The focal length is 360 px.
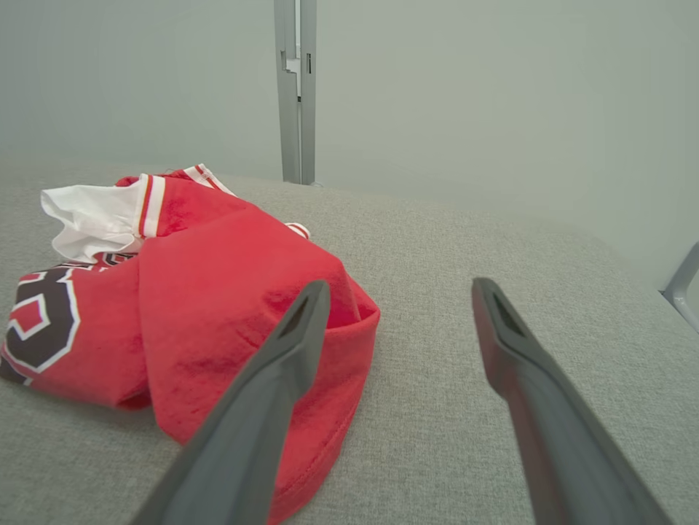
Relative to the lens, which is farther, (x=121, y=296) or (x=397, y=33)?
(x=397, y=33)

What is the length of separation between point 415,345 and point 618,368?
0.521 feet

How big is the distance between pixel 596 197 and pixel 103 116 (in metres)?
1.118

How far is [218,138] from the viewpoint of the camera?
0.816 metres

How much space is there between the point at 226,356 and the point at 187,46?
77.1 centimetres

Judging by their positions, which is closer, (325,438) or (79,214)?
(325,438)

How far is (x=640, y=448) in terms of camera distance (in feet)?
0.665

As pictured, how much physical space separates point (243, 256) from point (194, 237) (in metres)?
0.038

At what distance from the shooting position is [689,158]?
673 mm

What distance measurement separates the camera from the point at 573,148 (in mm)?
708

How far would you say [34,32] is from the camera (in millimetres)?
750

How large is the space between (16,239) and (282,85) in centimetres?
54.9

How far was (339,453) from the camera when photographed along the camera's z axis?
198 mm

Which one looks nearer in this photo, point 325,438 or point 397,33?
point 325,438

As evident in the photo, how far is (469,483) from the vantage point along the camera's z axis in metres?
0.188

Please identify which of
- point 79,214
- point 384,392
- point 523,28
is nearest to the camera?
point 384,392

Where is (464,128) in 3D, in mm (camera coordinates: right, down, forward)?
(239, -279, 726)

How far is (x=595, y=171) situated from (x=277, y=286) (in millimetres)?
817

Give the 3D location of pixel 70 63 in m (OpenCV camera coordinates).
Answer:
(-0.580, -0.414, 0.775)

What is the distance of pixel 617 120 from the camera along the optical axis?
0.664 metres

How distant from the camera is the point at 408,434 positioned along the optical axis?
20.7 cm

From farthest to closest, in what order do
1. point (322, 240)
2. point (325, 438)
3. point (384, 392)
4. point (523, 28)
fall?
point (523, 28)
point (322, 240)
point (384, 392)
point (325, 438)

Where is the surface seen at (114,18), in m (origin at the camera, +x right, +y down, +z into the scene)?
(-0.455, -0.473, 0.714)
